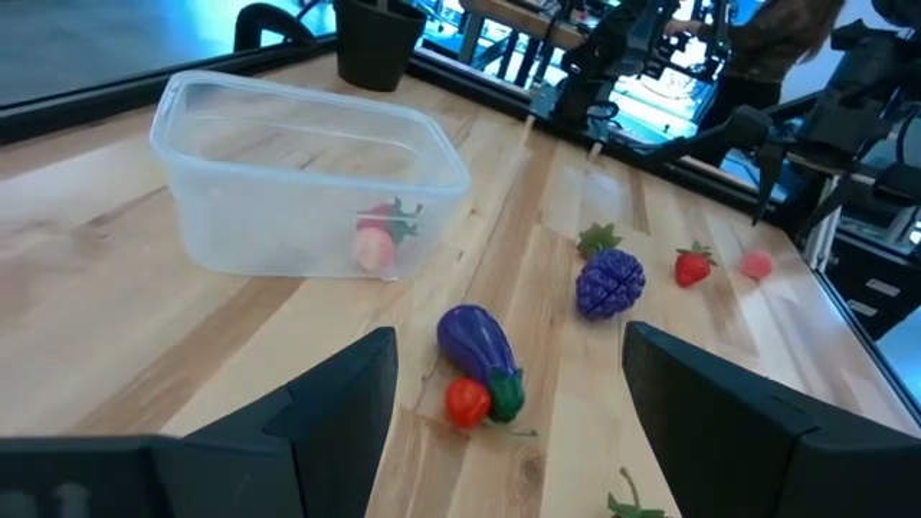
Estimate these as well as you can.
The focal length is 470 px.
Moving a pointer leftward across the image, is the eggplant reached after the small red strawberry at pixel <692, 264>?
yes
Which way would a fan aimed from the eggplant at the small red strawberry at pixel <692, 264> push the air, left or right as seen by the camera?
right
Suppose a depth sensor read the eggplant as exactly as far away as the small red strawberry at pixel <692, 264>, and the reading for the small red strawberry at pixel <692, 264> was accurate. Was the reading for the eggplant too low or too high?
too high
If the photo is rotated 90 degrees clockwise, which ends up farther right: the eggplant or the small red strawberry at pixel <692, 264>?
the small red strawberry
If detections are sorted by top-left-origin y in descending order, which comes first, the eggplant or the small red strawberry at pixel <692, 264>?
the eggplant
